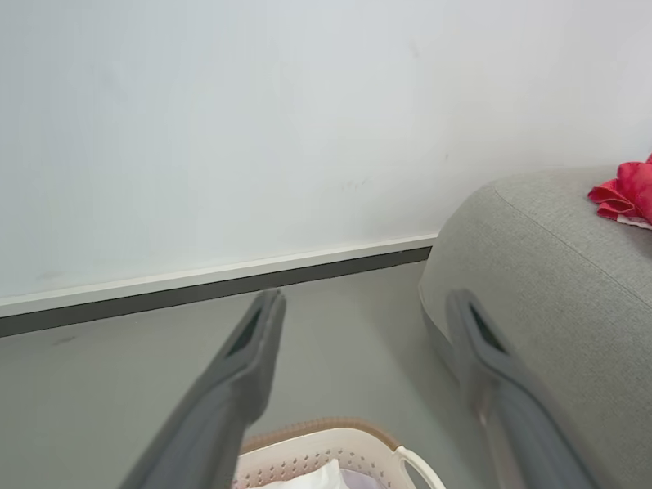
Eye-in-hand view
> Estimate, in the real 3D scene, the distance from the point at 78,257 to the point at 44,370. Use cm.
17.0 cm
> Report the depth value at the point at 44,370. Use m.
0.589 m
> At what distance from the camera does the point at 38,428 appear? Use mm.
516 mm
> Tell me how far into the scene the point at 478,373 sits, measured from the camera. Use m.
0.079 m
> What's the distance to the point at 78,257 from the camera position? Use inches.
24.0 in
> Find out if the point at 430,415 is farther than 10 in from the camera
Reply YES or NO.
YES
